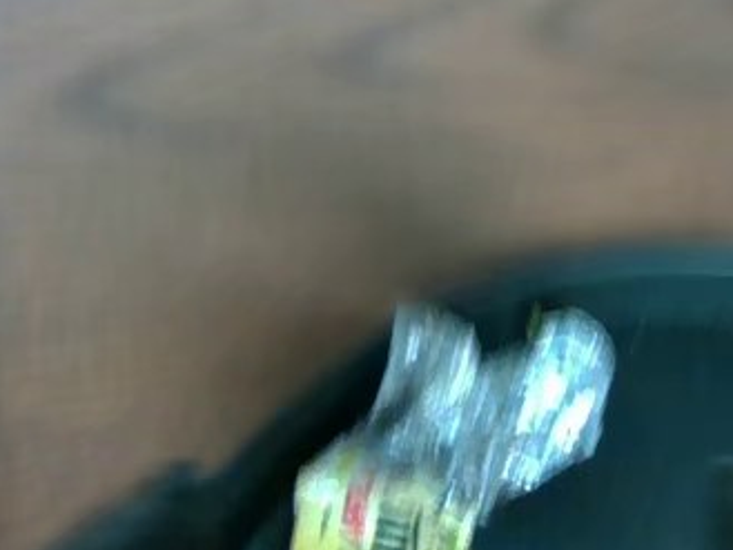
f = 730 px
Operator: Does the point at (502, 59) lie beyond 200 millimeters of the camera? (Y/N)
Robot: Y
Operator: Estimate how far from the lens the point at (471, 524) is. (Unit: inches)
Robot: 8.1
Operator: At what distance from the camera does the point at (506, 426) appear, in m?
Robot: 0.216
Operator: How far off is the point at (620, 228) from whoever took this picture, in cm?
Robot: 25.9
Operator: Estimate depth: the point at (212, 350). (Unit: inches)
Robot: 9.8
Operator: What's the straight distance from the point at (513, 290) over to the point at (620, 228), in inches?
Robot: 2.1
